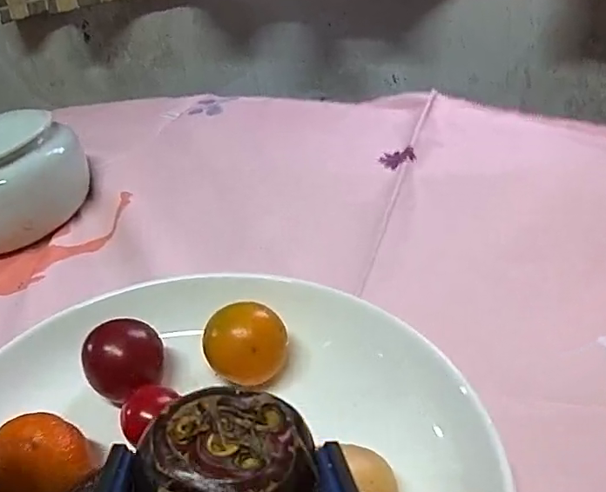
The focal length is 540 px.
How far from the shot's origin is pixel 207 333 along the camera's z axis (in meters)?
0.240

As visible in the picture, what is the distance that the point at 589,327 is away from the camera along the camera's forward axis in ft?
0.847

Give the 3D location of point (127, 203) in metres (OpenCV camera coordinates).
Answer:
(-0.131, -0.034, 0.388)

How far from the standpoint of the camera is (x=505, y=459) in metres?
0.172

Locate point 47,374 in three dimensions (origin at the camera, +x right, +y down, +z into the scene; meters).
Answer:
(-0.130, 0.063, 0.245)

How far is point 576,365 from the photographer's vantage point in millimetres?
239

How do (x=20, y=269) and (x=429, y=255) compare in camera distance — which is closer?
(x=429, y=255)

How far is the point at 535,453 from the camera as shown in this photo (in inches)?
8.07

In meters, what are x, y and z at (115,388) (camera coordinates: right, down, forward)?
(-0.085, 0.064, 0.226)

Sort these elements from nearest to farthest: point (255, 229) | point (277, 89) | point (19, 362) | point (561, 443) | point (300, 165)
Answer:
point (561, 443) < point (19, 362) < point (255, 229) < point (300, 165) < point (277, 89)

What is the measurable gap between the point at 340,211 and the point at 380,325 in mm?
131

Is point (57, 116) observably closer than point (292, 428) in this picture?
No

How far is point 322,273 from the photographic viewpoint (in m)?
0.308

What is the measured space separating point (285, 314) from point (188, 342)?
0.169ft

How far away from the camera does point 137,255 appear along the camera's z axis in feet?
1.115

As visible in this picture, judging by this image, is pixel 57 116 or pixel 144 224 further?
pixel 57 116

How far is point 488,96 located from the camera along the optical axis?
2.901ft

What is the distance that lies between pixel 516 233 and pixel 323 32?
2.312 feet

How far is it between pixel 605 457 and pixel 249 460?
182mm

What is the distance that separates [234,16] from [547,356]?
878 millimetres

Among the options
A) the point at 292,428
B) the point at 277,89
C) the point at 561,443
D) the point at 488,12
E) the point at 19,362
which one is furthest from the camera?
the point at 277,89

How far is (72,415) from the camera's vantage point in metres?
0.235

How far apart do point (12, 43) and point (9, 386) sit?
116.8 cm
